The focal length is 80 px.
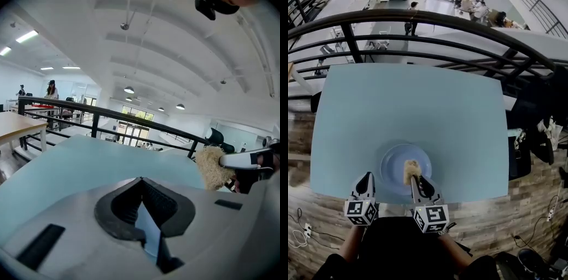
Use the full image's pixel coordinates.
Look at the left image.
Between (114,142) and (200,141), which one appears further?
(200,141)

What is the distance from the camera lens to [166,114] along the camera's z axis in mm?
6931

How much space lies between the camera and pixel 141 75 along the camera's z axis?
13.350 ft

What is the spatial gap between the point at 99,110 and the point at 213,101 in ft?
19.776

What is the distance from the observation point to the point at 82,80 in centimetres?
353.4

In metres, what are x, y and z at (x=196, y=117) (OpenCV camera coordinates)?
(3.841, -1.489, 4.807)

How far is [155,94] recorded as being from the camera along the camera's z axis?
19.065 ft

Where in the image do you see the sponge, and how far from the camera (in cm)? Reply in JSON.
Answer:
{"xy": [211, 167], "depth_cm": 13.9}

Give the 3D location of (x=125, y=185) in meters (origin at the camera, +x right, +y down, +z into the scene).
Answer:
(-0.017, 0.052, 0.087)

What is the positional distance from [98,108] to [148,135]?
20.199 feet

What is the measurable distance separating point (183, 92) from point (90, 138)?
5.939 m

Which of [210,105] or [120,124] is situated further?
[120,124]

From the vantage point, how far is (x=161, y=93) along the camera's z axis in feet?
18.188

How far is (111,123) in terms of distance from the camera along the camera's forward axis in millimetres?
6380

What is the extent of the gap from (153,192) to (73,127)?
3.790 m

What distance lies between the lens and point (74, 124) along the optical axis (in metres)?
0.824

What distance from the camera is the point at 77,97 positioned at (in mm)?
3990

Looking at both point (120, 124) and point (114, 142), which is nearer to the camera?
point (114, 142)
